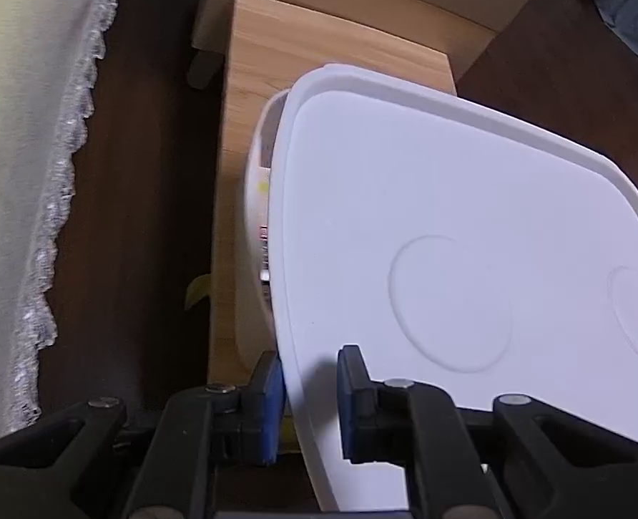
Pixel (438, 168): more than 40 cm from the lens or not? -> no
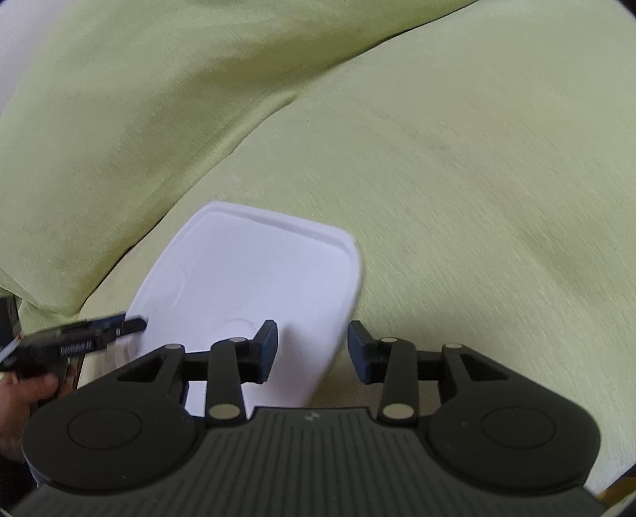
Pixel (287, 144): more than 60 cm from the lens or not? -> no
